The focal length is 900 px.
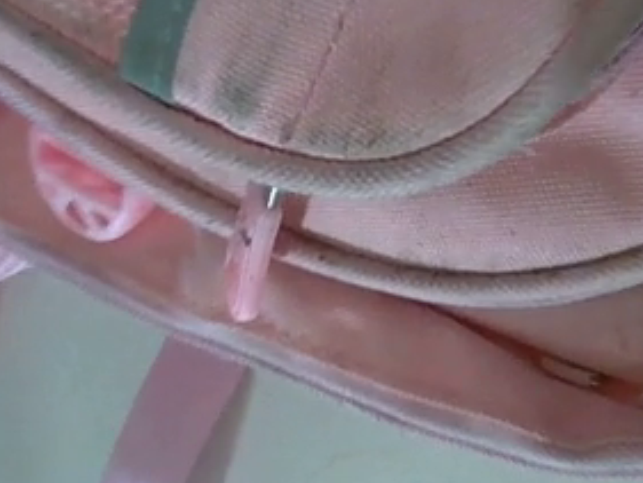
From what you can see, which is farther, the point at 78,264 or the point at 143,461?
the point at 143,461

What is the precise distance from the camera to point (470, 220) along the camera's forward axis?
5.50 inches

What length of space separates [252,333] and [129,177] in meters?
0.034

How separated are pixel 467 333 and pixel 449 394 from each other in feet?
0.038

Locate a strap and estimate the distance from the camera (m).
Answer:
[172,470], 0.254 m

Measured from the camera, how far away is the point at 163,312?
0.580ft

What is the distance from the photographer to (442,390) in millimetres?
158

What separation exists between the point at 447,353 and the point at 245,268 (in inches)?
1.49

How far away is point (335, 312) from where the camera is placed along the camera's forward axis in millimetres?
163

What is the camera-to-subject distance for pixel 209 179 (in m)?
0.153

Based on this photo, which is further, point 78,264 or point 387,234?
point 78,264

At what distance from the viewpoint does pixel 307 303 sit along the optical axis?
164 mm

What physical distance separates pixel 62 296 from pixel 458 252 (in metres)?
0.153

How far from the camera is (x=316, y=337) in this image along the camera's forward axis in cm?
16.4

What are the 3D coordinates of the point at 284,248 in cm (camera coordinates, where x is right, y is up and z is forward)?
(-0.6, -0.1, 15.4)

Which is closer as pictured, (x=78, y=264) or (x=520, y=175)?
(x=520, y=175)

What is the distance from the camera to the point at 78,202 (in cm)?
17.9

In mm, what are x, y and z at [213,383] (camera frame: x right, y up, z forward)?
(-28, -38, 243)
